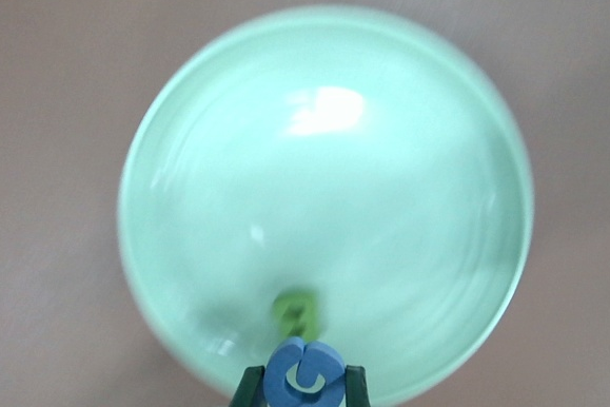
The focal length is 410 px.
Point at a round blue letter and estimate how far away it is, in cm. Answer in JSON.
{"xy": [303, 382], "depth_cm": 14.9}
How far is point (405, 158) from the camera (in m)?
0.208
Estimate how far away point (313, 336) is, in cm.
22.7
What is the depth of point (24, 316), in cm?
23.5
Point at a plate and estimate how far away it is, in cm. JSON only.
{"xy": [329, 196], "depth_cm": 21.4}
